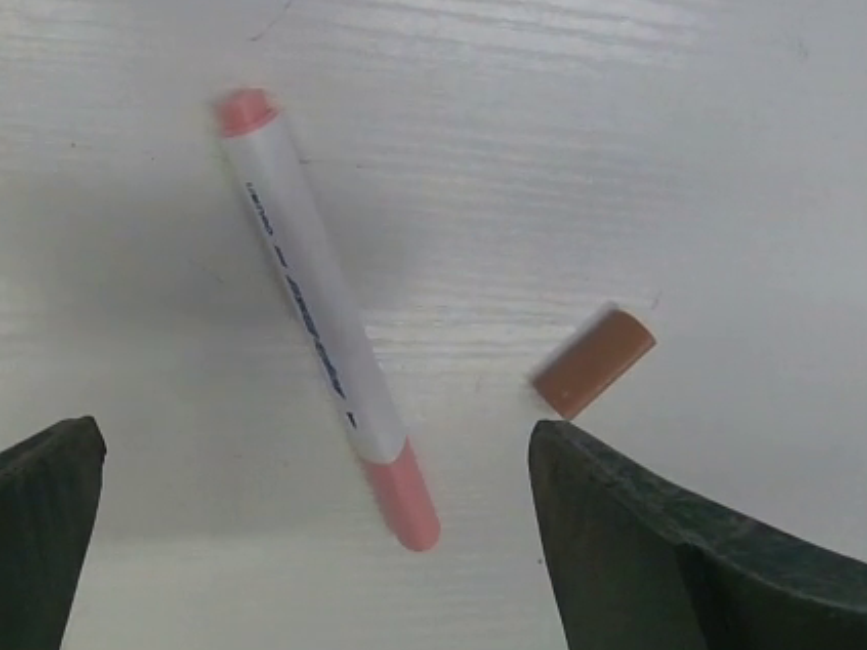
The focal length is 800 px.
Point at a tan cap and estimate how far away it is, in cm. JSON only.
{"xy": [611, 341], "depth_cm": 20.0}
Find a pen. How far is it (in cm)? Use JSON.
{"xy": [255, 140], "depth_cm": 16.7}
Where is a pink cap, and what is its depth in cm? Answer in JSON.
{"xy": [396, 480], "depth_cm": 20.1}
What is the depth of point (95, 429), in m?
0.147
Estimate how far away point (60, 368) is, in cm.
18.5
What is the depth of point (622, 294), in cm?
20.1
